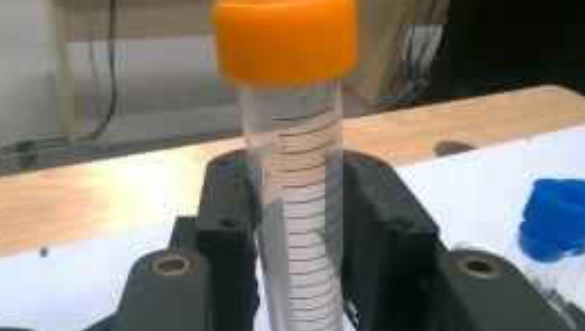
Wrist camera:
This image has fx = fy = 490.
- How far off is the orange cap at [285, 32] from whoever took this picture?
A: 7 cm
B: 29 cm
C: 18 cm
D: 12 cm
- A
- Please compute the straight-line distance between the orange cap at [285, 32] and the surface at [357, 101].
A: 195 cm
B: 343 cm
- A
- camera-to-surface at [357, 101] minus camera-to-surface at [279, 211]?
A: 345 cm
B: 105 cm
C: 625 cm
D: 190 cm
- D
- Depth estimate for the surface at [182, 72], please.
A: 45 cm
B: 203 cm
C: 96 cm
D: 21 cm
- B
- Please estimate how far the surface at [579, 88] lies from the surface at [164, 139].
A: 116 cm
B: 33 cm
C: 62 cm
D: 18 cm
- A
- Estimate the camera's range to the surface at [400, 209].
A: 5 cm
B: 9 cm
- B
- Please give distance of the surface at [182, 72] from the surface at [429, 14].
A: 47 cm
B: 98 cm
C: 142 cm
D: 68 cm
- B
- Checking: how far is the surface at [400, 209] from the surface at [279, 211]?
A: 2 cm
B: 1 cm
- A
